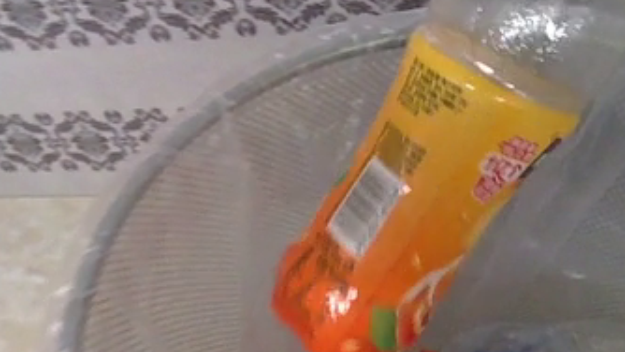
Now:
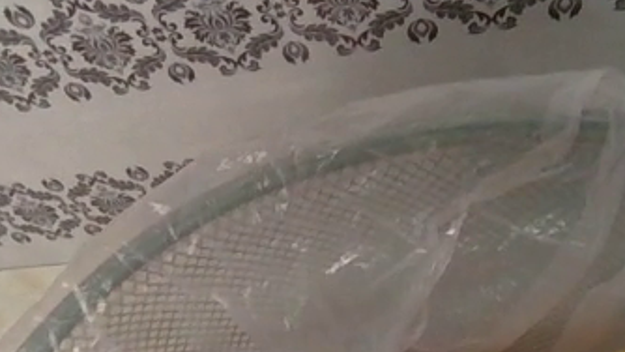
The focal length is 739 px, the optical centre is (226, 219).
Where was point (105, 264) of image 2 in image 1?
[239, 87]
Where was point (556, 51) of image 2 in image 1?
hidden
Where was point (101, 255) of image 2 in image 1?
[237, 81]
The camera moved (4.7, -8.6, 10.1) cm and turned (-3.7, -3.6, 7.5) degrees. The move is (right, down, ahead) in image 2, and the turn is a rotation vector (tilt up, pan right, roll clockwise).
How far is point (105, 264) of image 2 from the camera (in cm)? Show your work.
Match in image 1: (239, 87)
Lens distortion: small
Corrected for the turn = (239, 87) rotated by (3.7, 3.6, -7.5) degrees = (265, 33)
Disparity in y = 33 - 264 = -231 px
Pixels from centre = 33 - 219 = -186 px
Depth = (focal length · move down - pixels from centre · move ahead) / disparity = (739 · (-8.6) - (-186) · 10.1) / (-231) = (-6355.4 - (-1878.6)) / (-231) = -4476.8 / (-231) = 19.4 cm
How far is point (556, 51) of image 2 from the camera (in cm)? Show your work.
Match in image 1: hidden, so can't triangulate
Estimated depth ≈ 33.5 cm
